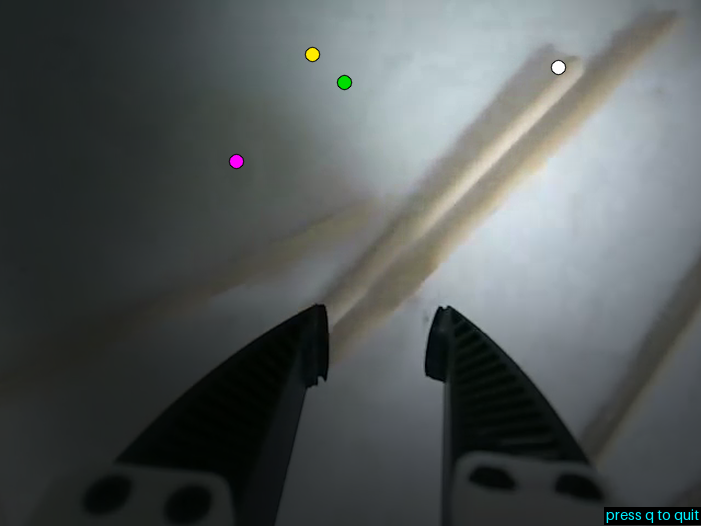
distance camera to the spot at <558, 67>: 4 inches
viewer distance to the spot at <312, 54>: 4 inches
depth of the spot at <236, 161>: 5 inches
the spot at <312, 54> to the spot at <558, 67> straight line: 2 inches
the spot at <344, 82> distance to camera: 4 inches
